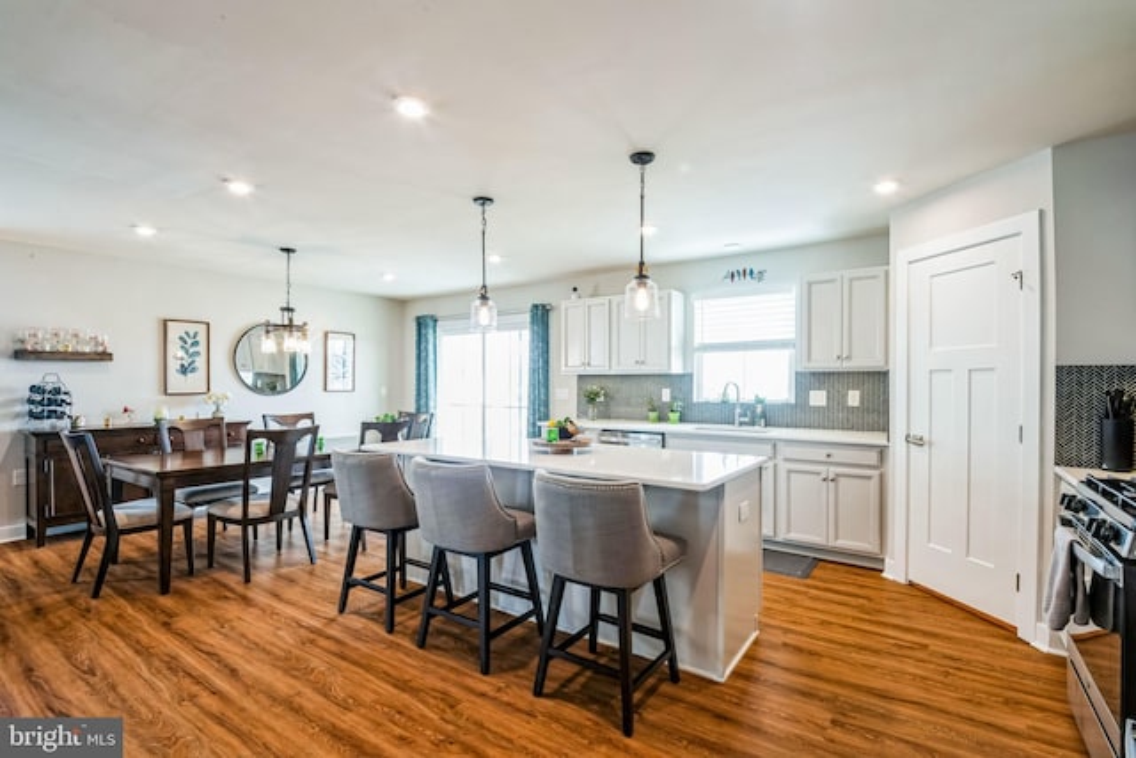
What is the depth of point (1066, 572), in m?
2.055
